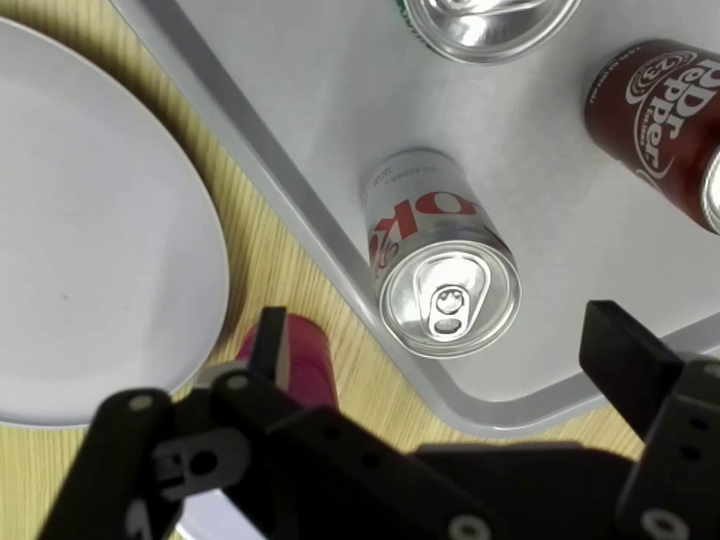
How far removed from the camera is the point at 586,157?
0.969ft

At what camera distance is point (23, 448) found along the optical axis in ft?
1.299

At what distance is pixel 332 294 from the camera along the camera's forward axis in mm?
336

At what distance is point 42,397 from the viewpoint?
0.360 m

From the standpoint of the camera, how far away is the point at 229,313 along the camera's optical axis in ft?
1.121

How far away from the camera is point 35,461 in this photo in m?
0.404

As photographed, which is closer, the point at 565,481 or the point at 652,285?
the point at 565,481

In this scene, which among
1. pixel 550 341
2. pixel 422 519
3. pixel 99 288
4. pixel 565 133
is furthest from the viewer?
pixel 550 341

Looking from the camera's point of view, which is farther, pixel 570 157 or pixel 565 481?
pixel 570 157

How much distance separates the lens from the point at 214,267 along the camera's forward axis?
31.4cm

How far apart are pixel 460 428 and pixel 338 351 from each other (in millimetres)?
100

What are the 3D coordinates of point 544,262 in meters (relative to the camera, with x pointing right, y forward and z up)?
(0.107, 0.327, 0.005)

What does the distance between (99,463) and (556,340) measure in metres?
0.315

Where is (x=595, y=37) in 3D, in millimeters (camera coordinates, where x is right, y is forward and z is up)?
(111, 266, 110)

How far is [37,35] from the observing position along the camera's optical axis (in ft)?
0.817

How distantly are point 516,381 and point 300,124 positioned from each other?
8.70 inches

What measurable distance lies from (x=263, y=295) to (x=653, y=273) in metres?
0.232

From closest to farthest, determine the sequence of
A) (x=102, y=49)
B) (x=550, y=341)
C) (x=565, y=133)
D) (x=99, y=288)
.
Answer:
(x=102, y=49) < (x=565, y=133) < (x=99, y=288) < (x=550, y=341)

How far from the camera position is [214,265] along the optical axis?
0.313 m

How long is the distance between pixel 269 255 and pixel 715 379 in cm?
24.1

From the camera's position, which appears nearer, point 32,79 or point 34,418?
point 32,79

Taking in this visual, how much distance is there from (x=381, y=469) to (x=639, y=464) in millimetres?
40

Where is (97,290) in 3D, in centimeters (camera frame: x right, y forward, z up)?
(-16.0, 32.7, -1.3)
